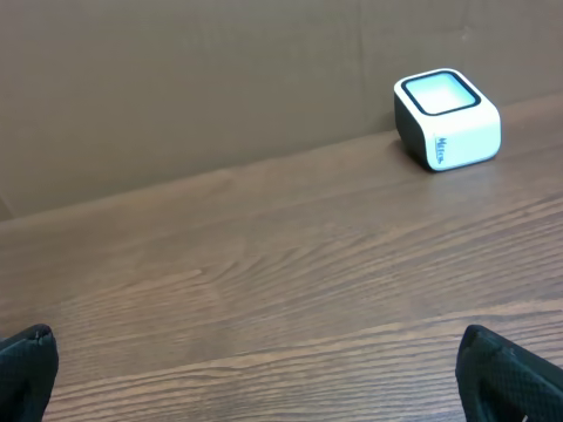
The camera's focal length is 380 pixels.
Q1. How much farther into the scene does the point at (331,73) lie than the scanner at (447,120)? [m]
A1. Approximately 0.116 m

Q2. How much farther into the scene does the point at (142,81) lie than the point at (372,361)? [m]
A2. Approximately 0.272 m

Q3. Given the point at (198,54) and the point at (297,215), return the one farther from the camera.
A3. The point at (198,54)

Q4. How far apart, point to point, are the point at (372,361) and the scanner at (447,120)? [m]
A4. Approximately 0.303 m

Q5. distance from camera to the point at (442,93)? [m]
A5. Approximately 0.487 m

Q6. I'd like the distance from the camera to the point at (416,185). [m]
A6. Approximately 0.464 m

